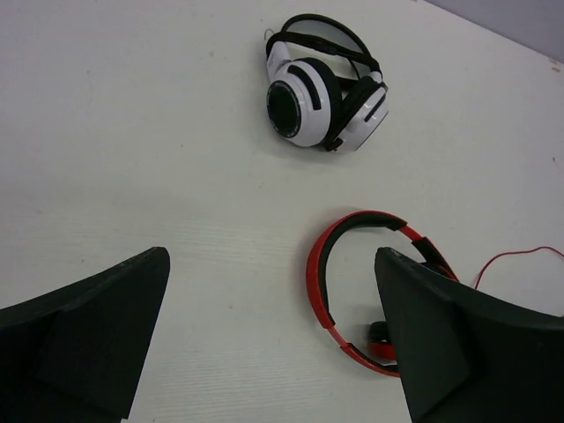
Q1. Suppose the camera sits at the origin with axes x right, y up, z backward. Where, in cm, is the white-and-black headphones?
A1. (2.8, 10.9, -36.9)

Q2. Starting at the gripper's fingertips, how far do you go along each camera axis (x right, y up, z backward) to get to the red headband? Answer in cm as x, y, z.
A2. (10.8, 1.4, -27.9)

